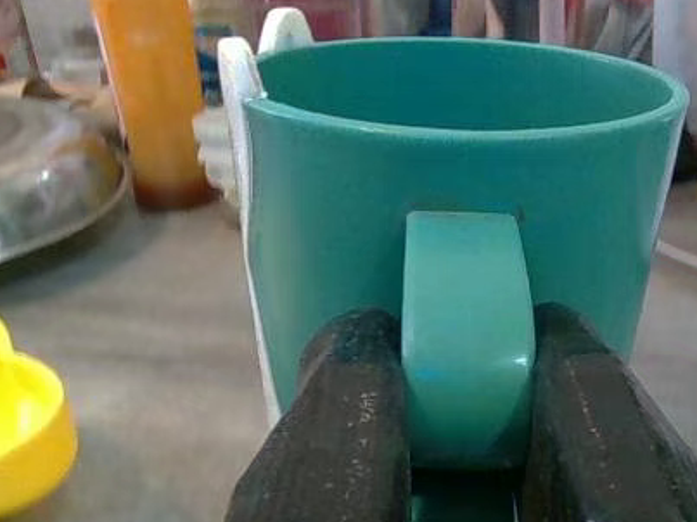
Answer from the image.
Prompt: Can you tell if the spot at (644, 464) is more than 3 centimetres away from the camera? (Y/N)
Response: Y

Prompt: Can you tell if the spot at (595, 40) is more than 17 centimetres away from the camera? (Y/N)
Response: Y

Prompt: Can you tell if the spot at (121, 403) is more than 13 centimetres away from the camera? (Y/N)
Response: Y

Prompt: Can you tell if the spot at (281, 491) is more than 4 centimetres away from the camera? (Y/N)
Response: Y

Prompt: Can you tell if the spot at (30, 362) is more than 10 centimetres away from the camera? (Y/N)
Response: Y

Prompt: Can you tell if the spot at (327, 156) is more than 4.1 centimetres away from the camera? (Y/N)
Response: Y

